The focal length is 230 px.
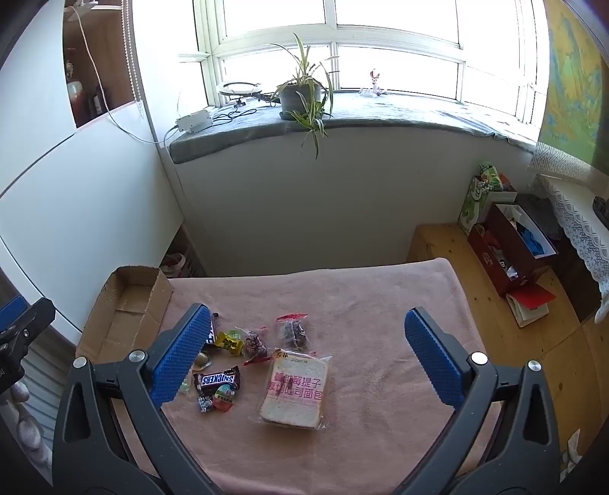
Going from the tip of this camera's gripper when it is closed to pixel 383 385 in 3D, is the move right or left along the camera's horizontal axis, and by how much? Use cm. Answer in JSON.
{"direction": "right", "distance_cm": 11.2}

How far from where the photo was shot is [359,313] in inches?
14.93

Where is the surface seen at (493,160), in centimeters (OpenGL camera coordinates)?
(75.1, 32.0, -67.2)

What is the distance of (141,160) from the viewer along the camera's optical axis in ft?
1.94

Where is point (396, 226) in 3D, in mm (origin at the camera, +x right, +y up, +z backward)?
(361, 59, -887)

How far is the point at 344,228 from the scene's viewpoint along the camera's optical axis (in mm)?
890

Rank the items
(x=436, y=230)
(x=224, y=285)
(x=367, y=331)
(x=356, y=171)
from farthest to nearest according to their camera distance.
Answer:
(x=436, y=230)
(x=356, y=171)
(x=224, y=285)
(x=367, y=331)

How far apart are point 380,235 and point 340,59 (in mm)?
1014

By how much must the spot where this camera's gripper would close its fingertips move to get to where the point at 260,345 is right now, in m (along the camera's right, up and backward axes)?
(-0.070, -0.123, -0.200)

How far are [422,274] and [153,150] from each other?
2.876 feet

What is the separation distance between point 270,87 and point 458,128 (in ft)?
3.37

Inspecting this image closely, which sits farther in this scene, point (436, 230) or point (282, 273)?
point (282, 273)

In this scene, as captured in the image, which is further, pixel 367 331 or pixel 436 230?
pixel 436 230

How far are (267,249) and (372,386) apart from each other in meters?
0.73

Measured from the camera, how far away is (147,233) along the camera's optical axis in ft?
2.11

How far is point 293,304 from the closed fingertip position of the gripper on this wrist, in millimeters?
290

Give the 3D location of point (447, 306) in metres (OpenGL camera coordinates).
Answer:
(0.255, -0.117, -0.355)

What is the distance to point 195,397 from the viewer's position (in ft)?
0.92

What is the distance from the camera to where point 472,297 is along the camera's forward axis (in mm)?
612

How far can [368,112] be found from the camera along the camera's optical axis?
2.318 feet

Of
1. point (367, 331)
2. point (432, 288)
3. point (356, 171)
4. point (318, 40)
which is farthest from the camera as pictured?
point (318, 40)

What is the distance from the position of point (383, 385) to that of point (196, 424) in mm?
287

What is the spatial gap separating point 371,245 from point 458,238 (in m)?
0.38

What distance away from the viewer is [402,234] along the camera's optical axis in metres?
0.92

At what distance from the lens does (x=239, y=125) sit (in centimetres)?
68.7

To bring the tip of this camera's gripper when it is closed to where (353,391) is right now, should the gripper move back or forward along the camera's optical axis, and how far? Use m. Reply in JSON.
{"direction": "forward", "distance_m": 0.153}

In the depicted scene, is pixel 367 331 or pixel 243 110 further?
pixel 243 110
